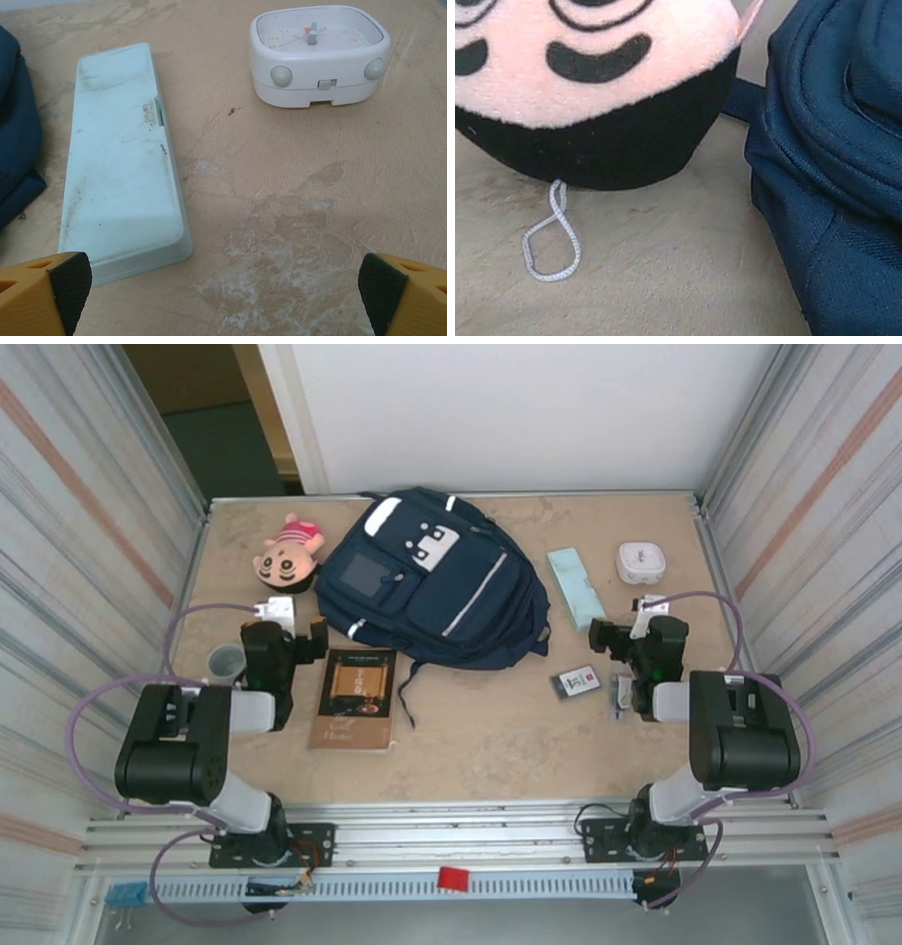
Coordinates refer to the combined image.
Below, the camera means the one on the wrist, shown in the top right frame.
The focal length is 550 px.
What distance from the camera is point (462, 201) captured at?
0.719 feet

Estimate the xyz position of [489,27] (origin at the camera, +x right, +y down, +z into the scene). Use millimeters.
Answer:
(-59, -43, 168)

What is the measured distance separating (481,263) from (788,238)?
0.112m

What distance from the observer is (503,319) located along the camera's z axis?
0.596 ft

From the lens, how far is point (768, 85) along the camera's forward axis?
18.8 cm

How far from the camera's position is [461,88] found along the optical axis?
173mm

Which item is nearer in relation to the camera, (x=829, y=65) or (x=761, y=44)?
(x=829, y=65)

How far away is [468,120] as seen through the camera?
181 mm

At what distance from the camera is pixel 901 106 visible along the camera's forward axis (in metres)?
0.157

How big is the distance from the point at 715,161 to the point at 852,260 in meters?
0.087

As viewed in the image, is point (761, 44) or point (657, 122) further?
point (761, 44)

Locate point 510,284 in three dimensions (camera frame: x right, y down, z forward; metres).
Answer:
(-0.061, 0.042, 0.192)

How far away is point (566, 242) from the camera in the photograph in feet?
0.669

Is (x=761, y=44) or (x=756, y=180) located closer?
(x=756, y=180)

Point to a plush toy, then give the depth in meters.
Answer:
(585, 38), 0.165 meters

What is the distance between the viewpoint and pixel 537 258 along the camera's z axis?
0.653 feet

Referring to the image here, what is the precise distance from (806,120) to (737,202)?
61 millimetres

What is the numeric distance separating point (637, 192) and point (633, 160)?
1.23 inches
